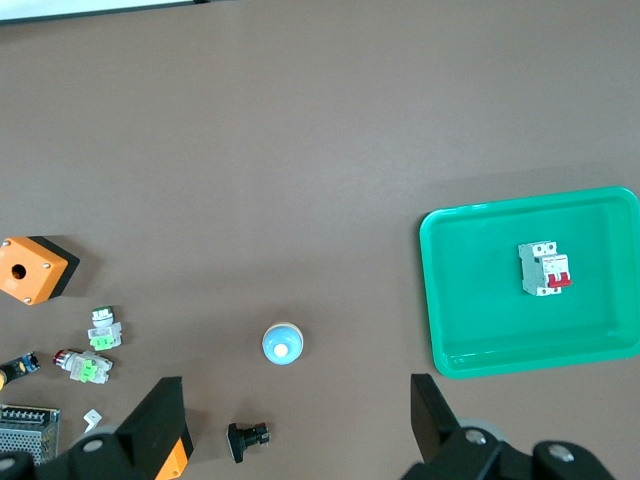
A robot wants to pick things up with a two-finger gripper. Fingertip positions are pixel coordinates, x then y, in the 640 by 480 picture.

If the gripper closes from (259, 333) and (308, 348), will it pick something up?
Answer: Yes

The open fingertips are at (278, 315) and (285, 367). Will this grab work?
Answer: Yes

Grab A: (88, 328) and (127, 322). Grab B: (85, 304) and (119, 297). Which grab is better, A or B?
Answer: A

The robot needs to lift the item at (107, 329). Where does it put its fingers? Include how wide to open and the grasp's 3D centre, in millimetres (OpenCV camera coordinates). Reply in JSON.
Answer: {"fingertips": [[102, 302], [114, 349]], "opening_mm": 79, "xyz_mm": [-340, 135, 611]}

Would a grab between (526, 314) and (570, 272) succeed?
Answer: No

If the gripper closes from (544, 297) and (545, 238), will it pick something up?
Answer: Yes

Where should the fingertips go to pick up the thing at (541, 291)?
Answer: [[521, 289], [565, 246]]

